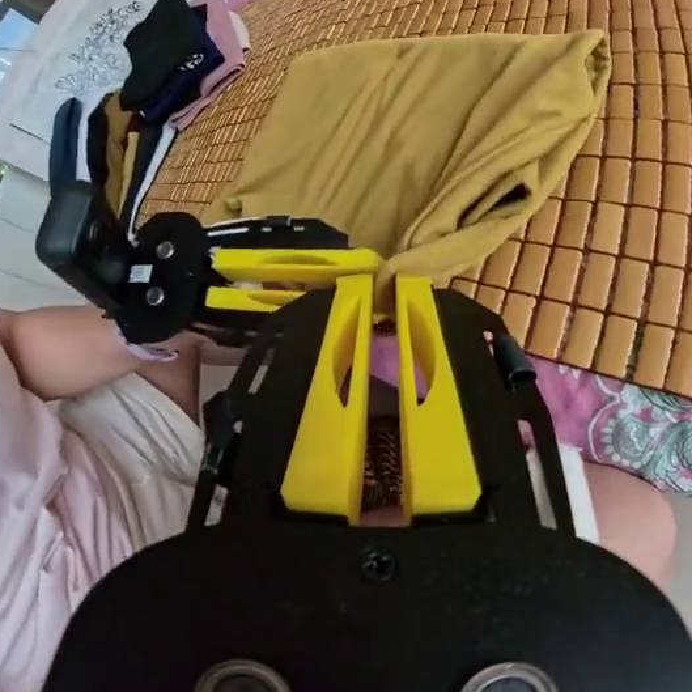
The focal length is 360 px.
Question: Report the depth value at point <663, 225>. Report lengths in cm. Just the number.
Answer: 18.8

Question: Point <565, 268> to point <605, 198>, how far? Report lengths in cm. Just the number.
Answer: 6.6

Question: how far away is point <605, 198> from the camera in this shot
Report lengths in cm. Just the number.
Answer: 21.7

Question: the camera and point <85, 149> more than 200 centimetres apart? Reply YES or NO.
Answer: NO.

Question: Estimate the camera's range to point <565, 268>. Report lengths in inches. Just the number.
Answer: 9.2

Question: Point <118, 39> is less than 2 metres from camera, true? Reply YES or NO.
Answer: YES.

